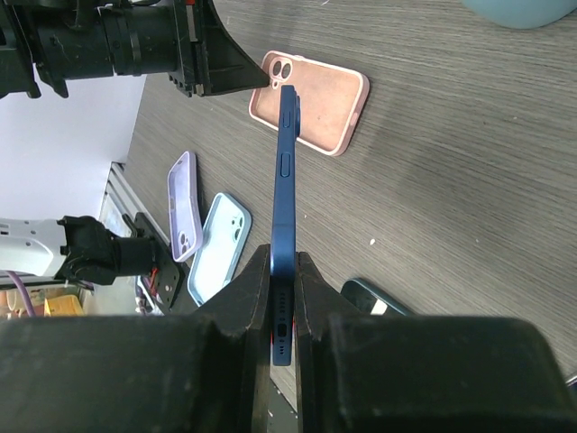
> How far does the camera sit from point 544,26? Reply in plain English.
The range from the camera to point 544,26 is 21.3 cm.
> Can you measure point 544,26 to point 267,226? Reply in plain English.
The vector from point 544,26 to point 267,226 has a length of 28.3 cm.
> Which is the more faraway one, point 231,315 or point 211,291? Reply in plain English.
In terms of distance to the camera, between point 231,315 and point 211,291 the larger belongs to point 211,291.
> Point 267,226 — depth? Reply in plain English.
The depth of point 267,226 is 39.1 cm.
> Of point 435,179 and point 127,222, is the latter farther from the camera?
yes
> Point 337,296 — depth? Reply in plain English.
From where the picture was taken, point 337,296 is about 9.3 cm away.
